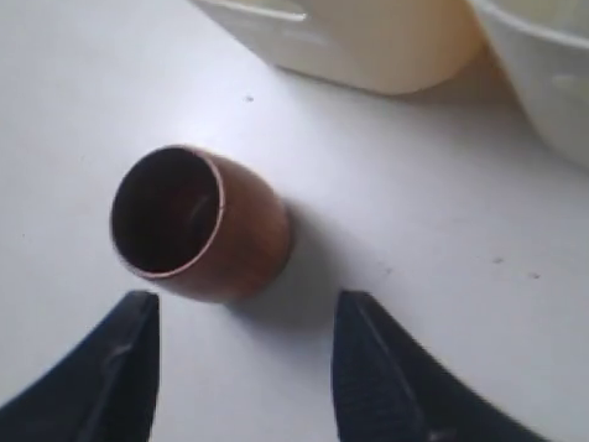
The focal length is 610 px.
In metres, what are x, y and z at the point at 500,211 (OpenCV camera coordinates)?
(0.096, -0.005, 0.295)

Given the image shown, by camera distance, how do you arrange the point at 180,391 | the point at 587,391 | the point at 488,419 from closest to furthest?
the point at 488,419 → the point at 587,391 → the point at 180,391

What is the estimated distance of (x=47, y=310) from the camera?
0.40 m

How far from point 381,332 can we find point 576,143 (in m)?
0.18

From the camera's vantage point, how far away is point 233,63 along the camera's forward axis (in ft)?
1.28

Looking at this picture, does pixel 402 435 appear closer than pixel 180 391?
Yes

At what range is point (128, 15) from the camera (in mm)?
447

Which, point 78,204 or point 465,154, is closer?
point 465,154

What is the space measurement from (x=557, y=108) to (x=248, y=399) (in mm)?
205

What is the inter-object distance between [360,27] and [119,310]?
0.18 m

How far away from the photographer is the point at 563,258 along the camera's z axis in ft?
0.92

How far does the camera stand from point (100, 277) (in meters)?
0.39

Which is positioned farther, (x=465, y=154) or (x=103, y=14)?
(x=103, y=14)

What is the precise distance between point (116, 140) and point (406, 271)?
0.734 ft

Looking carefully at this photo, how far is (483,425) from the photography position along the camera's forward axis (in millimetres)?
78

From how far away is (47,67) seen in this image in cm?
47.1

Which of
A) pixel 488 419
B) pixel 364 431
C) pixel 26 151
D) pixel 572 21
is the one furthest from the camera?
pixel 26 151

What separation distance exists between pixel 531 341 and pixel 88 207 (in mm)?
282

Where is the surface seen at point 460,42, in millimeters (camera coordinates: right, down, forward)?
(79, -85, 292)

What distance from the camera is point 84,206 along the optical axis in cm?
41.1

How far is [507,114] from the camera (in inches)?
12.01

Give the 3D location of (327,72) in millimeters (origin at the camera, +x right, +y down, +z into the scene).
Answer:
(18, -80, 326)

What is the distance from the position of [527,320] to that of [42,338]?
29.1 centimetres
